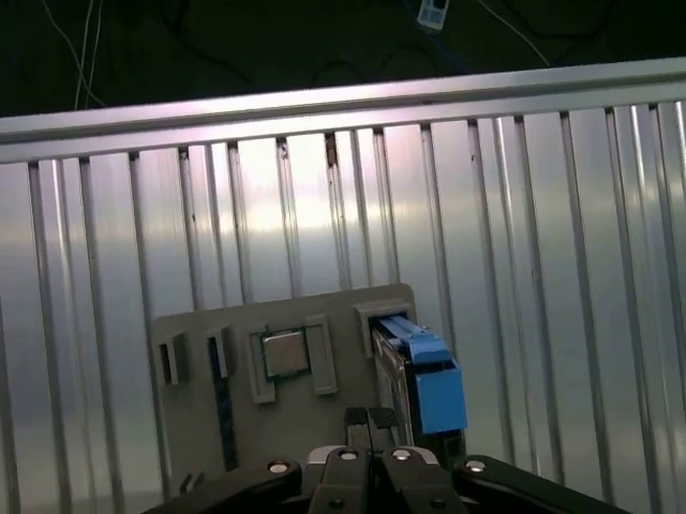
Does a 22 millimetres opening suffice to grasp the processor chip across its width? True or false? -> false
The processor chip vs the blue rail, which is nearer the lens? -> the blue rail
